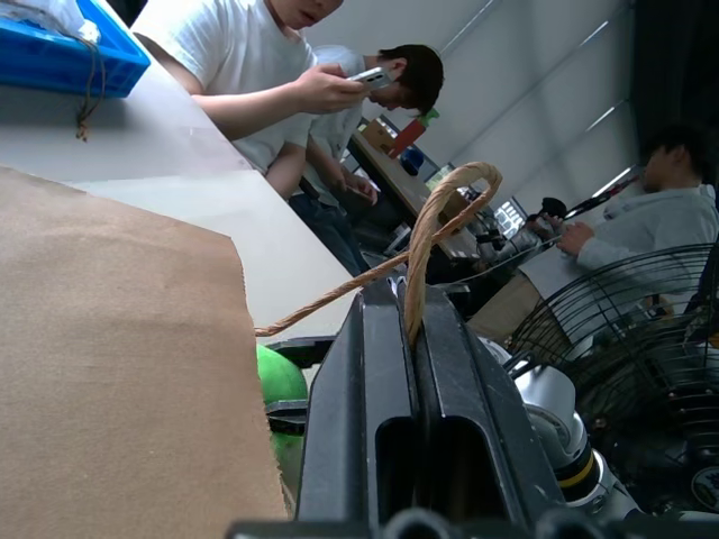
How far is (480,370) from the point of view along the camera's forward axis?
69mm

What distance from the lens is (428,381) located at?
0.07 m

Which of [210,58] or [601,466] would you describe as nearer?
[601,466]

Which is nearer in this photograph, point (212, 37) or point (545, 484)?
point (545, 484)

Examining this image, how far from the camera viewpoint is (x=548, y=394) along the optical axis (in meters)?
0.31

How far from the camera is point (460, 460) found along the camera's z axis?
62mm

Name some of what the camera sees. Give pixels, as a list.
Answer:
- bag handle (433, 226)

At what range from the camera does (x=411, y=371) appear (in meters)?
0.07

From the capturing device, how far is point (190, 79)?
2.526ft

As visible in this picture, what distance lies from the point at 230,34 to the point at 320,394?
3.046 feet

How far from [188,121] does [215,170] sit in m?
0.09

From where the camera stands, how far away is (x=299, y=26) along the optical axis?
3.011 ft

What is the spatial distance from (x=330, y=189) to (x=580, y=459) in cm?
116.5

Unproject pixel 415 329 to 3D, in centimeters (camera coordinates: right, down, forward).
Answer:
(0.9, 1.0, 7.4)

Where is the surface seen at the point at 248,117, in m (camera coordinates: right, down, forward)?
(-0.199, -0.276, 0.796)

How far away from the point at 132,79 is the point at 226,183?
15.0cm

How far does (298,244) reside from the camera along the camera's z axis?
60.7 cm

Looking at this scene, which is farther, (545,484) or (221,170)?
(221,170)
